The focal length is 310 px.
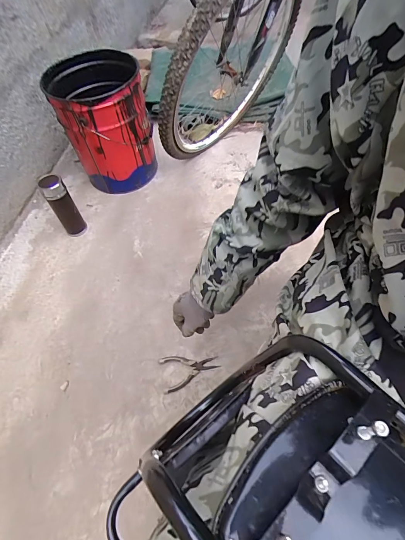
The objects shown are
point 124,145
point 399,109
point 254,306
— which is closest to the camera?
point 399,109

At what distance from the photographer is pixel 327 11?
0.752 ft

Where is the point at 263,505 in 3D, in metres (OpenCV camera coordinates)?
(0.048, 0.184, 0.240)

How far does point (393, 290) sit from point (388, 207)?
6.8 cm

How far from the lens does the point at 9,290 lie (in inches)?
37.05

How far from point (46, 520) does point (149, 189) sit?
988 millimetres

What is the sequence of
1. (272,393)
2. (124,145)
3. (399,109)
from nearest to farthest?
1. (399,109)
2. (272,393)
3. (124,145)

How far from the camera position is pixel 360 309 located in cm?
31.6

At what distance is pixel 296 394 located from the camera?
0.981ft

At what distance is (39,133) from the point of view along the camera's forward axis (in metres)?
1.128

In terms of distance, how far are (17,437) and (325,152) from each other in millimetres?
870

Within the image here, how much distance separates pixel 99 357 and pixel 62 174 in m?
0.789

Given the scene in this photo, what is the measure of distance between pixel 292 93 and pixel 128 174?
907 mm

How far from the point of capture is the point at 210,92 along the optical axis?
1409 mm

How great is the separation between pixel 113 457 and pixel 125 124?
903mm

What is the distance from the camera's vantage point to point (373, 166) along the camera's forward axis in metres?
0.245

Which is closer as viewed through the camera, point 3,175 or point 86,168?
point 3,175

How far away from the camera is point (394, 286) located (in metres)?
0.238

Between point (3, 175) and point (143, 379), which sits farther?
point (3, 175)

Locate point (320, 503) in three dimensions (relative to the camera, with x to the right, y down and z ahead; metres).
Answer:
(0.089, 0.176, 0.231)

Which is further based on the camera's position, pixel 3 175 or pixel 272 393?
pixel 3 175

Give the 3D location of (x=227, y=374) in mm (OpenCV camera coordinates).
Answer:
(62, 266, 780)

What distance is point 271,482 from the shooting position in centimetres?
24.9
